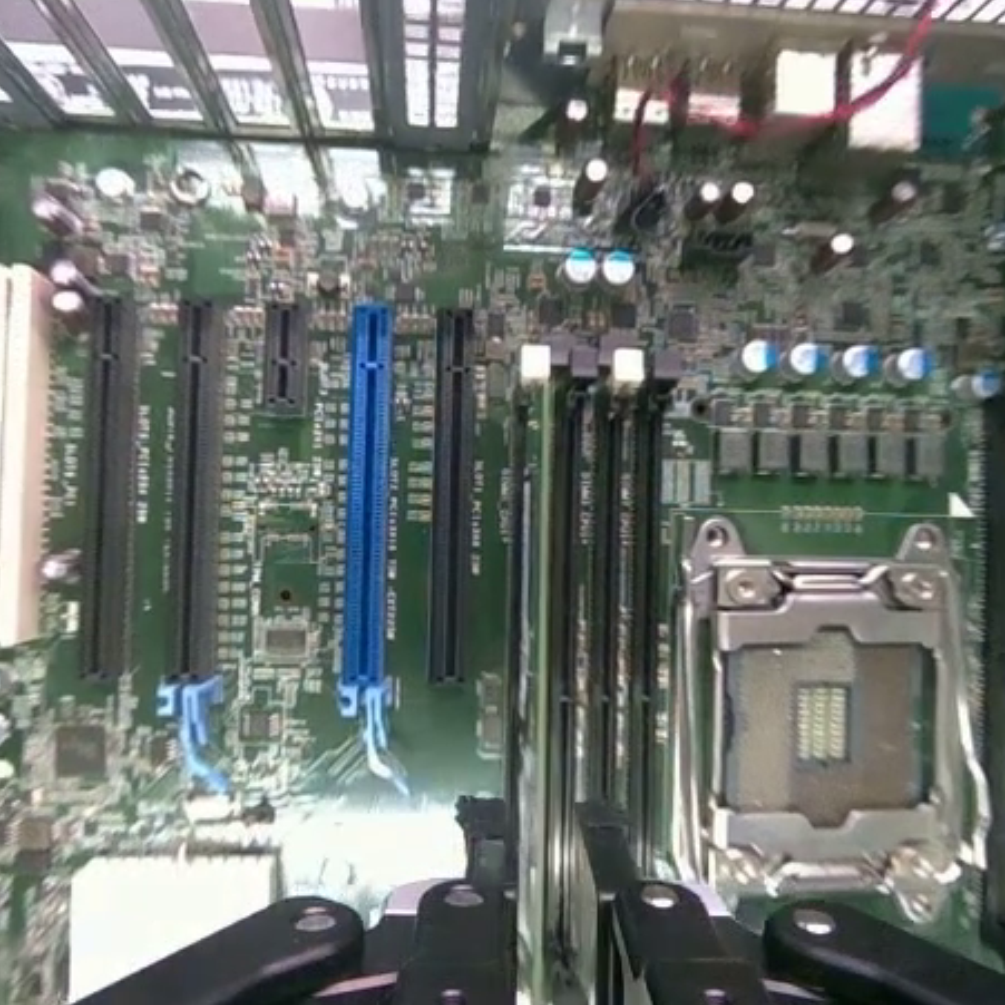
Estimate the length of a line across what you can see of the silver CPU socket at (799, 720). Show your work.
Actual span ≈ 8.0 cm
Edges: (671, 717), (969, 724)
Apparent span = sqrt((969 - 671)^2 + (724 - 717)^2) = 298 px
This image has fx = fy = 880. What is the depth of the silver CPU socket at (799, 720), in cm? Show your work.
Depth = focal length * actual span / apparent span = 880 * 8.0 / 298 = 23.6 cm
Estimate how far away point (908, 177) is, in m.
0.235
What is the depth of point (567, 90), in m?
0.217
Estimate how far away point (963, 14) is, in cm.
19.5
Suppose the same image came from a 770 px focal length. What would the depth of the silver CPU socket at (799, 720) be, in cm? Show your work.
Depth = focal length * actual span / apparent span = 770 * 8.0 / 298 = 20.7 cm
